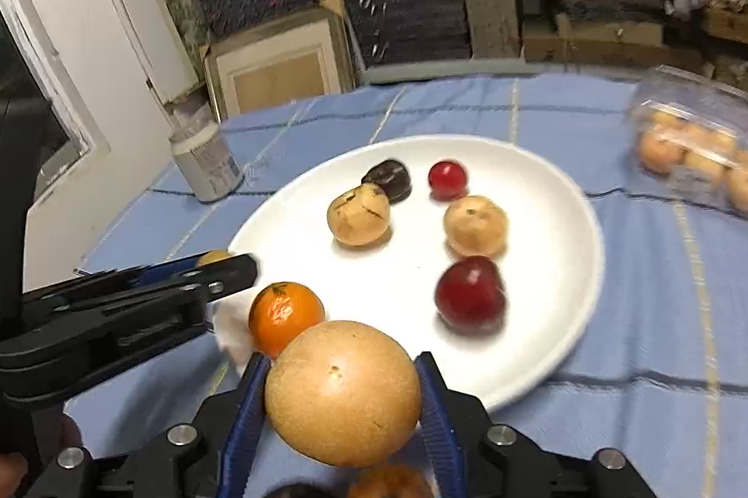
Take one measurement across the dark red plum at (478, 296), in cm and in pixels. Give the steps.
Actual size ≈ 3.8 cm
Opposite edges: (435, 306), (504, 291)
Apparent size = √((504 − 435)² + (306 − 291)²) = 71 px
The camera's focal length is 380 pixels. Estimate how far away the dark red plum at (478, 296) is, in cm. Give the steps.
Depth = focal length × actual size ÷ apparent size = 380 × 3.8 ÷ 71 = 20.3 cm
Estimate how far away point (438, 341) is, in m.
0.21
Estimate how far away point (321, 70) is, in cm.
117.8
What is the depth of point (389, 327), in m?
0.23
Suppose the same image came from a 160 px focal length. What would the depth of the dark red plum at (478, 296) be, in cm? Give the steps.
Depth = focal length × actual size ÷ apparent size = 160 × 3.8 ÷ 71 = 8.6 cm
